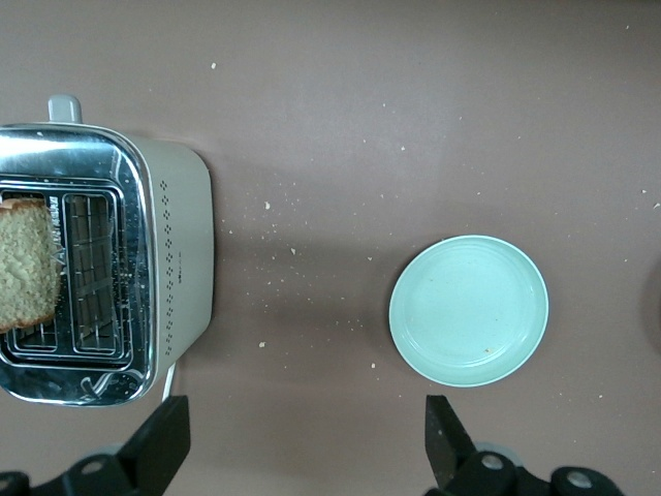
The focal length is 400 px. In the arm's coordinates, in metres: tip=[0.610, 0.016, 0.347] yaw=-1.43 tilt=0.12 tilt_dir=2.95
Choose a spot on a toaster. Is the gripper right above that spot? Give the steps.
Toaster: pixel (175, 259)
Spot straight below the gripper: (336, 246)
Offset right in the picture ~ -0.149 m
Offset up in the picture ~ 0.014 m (measured in the arm's xy plane; from this camera angle, the point appears below the landing spot)
Picture right, in the arm's axes = (cos(yaw), sin(yaw)) = (cos(-1.43), sin(-1.43)) = (0.140, -0.990)
Picture up, in the arm's axes = (-sin(yaw), cos(yaw)) = (0.990, 0.140)
Move = offset right * picture right + offset up * picture up = -0.149 * (0.140, -0.990) + 0.014 * (0.990, 0.140) = (-0.007, 0.149) m
Target = tip + move = (0.610, 0.016) + (-0.007, 0.149) = (0.603, 0.165) m
Distance to move = sqrt((-0.007)**2 + 0.149**2) = 0.149 m
Lined up (within 0.02 m)? 0.149 >= 0.02, so no
